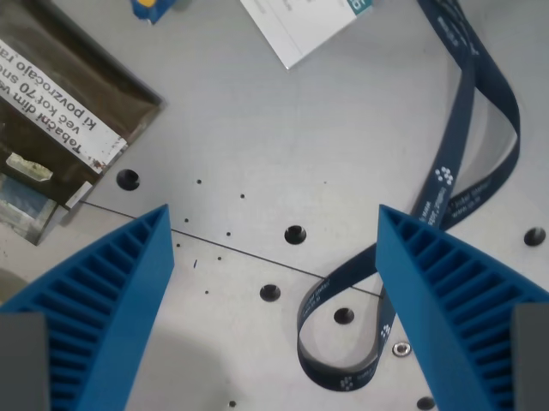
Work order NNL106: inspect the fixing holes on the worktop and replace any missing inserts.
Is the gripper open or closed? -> It is open.
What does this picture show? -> A gripper with blue ribbed fingers is above a light grey surface with holes, on which lie a dark blue lanyard, a brown pouch with a printed label and a white card.
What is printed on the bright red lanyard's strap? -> The lanyard is dark blue, with white printing.
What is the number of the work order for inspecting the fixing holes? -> The work order number is NNL106.
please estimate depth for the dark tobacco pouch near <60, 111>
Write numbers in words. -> Thirty-eight centimetres
